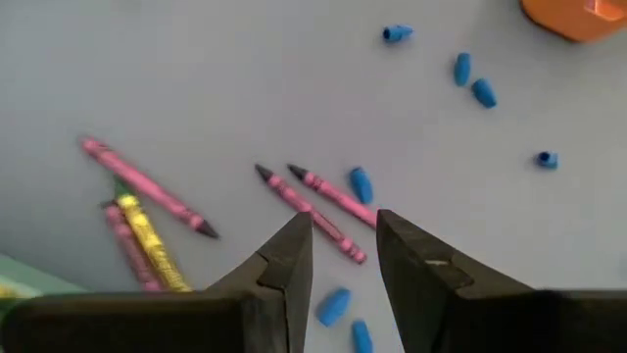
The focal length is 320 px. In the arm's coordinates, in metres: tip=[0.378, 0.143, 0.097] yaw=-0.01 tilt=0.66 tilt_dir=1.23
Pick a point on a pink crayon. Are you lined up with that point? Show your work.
Pink crayon: pixel (297, 201)
Where the gripper would land if it went straight down: (290, 242)
Error right in the image ≈ 0.004 m
Error up in the image ≈ 0.026 m
Image right, in the arm's axes = (cos(yaw), sin(yaw)) = (cos(-0.01), sin(-0.01)) = (1.000, -0.010)
Image up, in the arm's axes = (-sin(yaw), cos(yaw)) = (0.010, 1.000)
Move = error right × image right + error up × image up = 0.004 × (1.000, -0.010) + 0.026 × (0.010, 1.000) = (0.004, 0.026) m
Target = tip + move = (0.378, 0.143) + (0.004, 0.026) = (0.382, 0.169) m
Distance to move = √(0.004² + 0.026²) = 0.026 m
Lined up (within 0.02 m)? 0.026 ≥ 0.02, so no
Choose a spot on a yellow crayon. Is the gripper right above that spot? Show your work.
Yellow crayon: pixel (151, 243)
Where the gripper would land if it went straight down: (290, 242)
Error right in the image ≈ -0.079 m
Error up in the image ≈ -0.003 m
Image right, in the arm's axes = (cos(yaw), sin(yaw)) = (cos(-0.01), sin(-0.01)) = (1.000, -0.010)
Image up, in the arm's axes = (-sin(yaw), cos(yaw)) = (0.010, 1.000)
Move = error right × image right + error up × image up = -0.079 × (1.000, -0.010) + (-0.003) × (0.010, 1.000) = (-0.079, -0.002) m
Target = tip + move = (0.378, 0.143) + (-0.079, -0.002) = (0.299, 0.141) m
Distance to move = √((-0.079)² + (-0.002)²) = 0.079 m
Lined up (within 0.02 m)? 0.079 ≥ 0.02, so no
